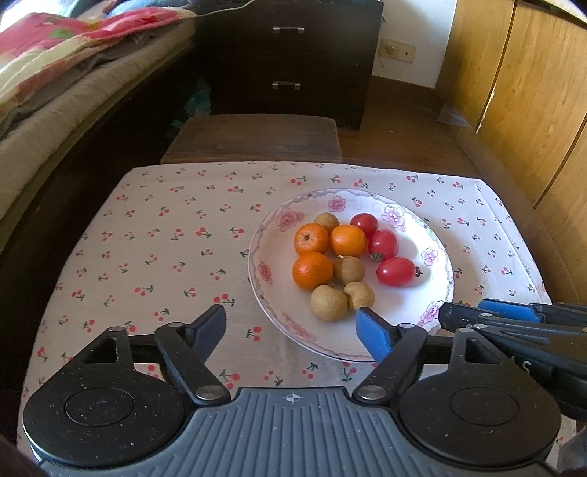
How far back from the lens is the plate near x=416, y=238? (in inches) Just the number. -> 10.4
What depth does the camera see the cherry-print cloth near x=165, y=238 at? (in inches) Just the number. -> 11.0
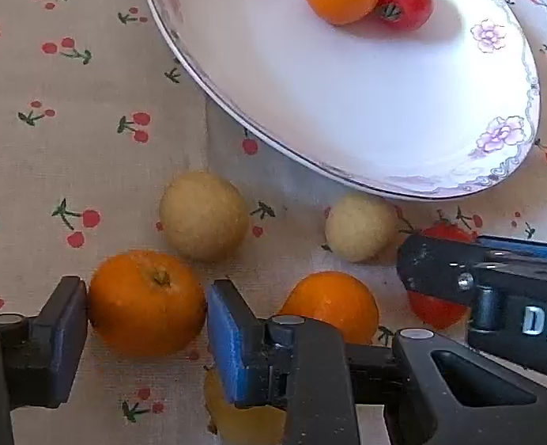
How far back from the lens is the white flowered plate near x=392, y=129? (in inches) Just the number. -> 9.7
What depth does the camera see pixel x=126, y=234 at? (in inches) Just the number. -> 7.5
